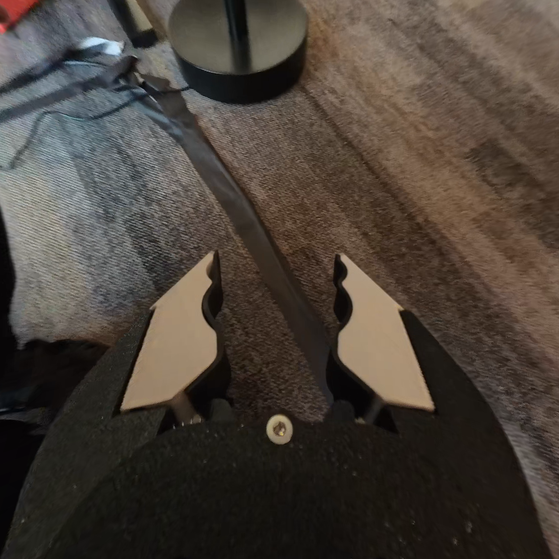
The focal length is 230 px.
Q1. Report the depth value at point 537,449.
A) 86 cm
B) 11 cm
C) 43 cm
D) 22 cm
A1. C

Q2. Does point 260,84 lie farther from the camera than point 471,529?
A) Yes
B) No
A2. A

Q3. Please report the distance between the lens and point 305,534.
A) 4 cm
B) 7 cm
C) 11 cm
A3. A

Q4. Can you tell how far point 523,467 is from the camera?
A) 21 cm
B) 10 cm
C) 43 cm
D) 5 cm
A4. C

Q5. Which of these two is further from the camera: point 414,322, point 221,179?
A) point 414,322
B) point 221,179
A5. B

